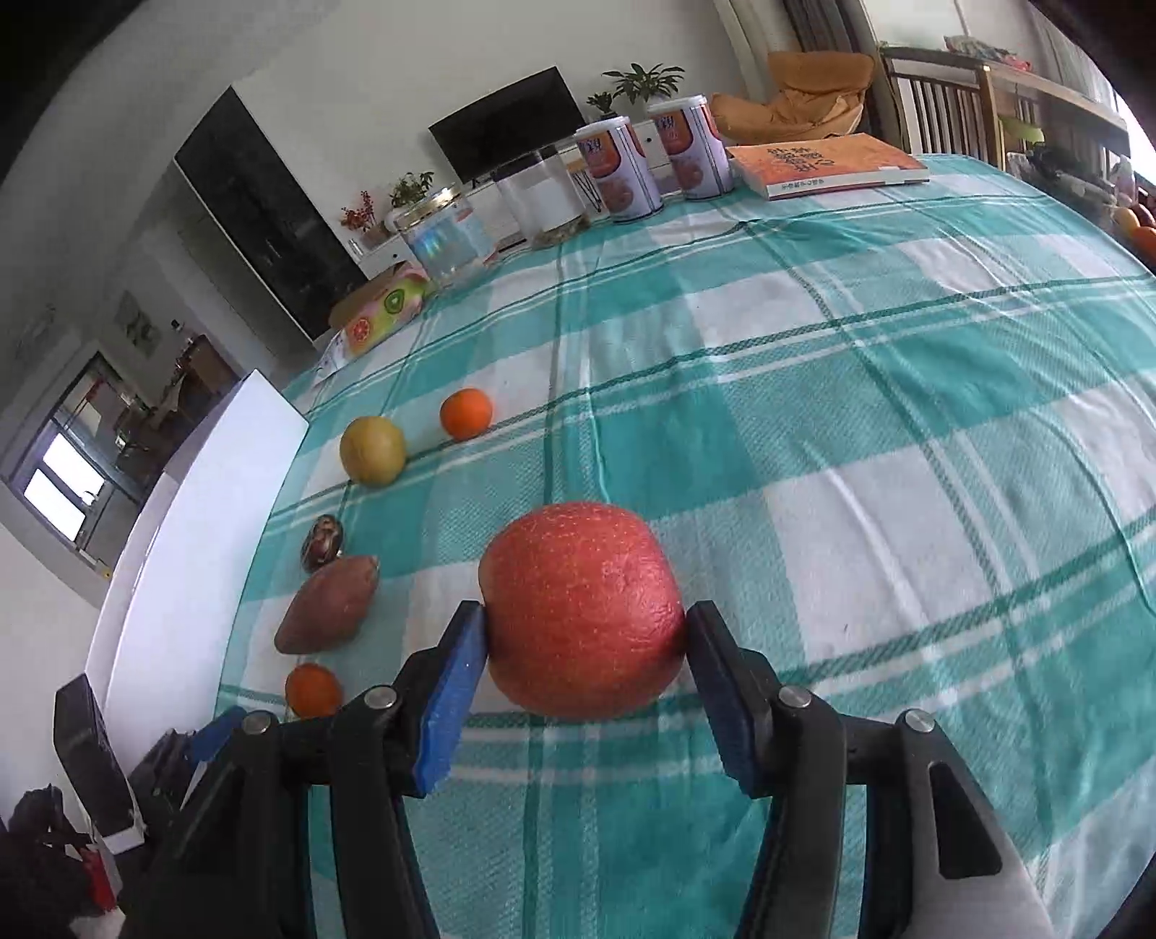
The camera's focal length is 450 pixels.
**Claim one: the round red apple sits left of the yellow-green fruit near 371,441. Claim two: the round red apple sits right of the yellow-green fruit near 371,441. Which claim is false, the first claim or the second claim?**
the first claim

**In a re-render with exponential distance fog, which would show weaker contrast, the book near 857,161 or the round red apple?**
the book

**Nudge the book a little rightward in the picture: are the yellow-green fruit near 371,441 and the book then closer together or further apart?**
further apart

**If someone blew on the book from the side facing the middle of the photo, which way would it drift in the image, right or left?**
right

